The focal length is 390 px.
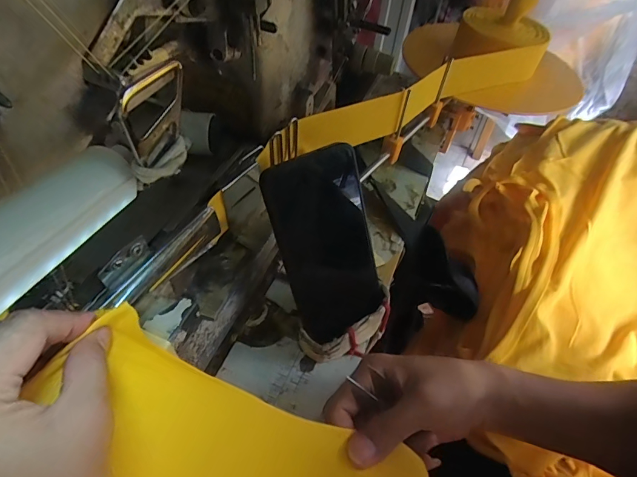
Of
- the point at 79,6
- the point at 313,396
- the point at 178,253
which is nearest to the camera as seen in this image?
the point at 79,6

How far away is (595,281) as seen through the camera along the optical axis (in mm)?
473

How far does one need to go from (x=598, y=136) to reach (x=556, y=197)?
0.22 metres

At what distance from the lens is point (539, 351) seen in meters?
0.40

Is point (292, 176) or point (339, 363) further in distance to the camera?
point (339, 363)

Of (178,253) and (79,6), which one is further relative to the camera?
(178,253)

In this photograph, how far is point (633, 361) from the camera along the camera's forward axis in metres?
0.40

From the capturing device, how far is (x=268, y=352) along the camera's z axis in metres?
0.34

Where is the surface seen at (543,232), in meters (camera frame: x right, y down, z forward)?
(0.289, -0.008, 0.495)

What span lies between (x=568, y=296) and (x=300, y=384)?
1.086 ft

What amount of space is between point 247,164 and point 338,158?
0.07 metres

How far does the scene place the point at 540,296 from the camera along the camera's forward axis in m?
0.44

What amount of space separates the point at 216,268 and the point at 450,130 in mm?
459

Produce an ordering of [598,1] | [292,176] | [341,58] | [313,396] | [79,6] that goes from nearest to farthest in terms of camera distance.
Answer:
[79,6]
[292,176]
[313,396]
[341,58]
[598,1]

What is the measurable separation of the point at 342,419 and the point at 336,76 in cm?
30.3

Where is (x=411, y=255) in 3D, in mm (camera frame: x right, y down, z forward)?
(112, 21, 471)

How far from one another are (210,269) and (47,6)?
0.21 m

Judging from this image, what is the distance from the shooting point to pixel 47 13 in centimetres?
12.8

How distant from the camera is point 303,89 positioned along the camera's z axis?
35.3 cm

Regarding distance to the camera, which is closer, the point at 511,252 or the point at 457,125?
the point at 511,252

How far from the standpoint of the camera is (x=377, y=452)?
230mm

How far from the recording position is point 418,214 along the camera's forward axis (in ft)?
1.53

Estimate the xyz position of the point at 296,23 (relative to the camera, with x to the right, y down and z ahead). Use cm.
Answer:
(-1.7, -16.9, 30.6)
